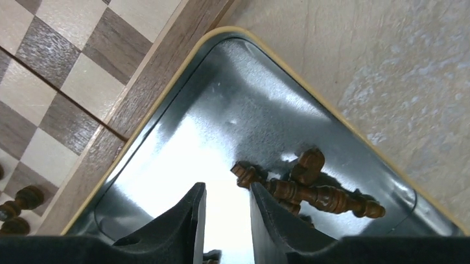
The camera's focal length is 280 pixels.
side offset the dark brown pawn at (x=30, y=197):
left by 13 cm
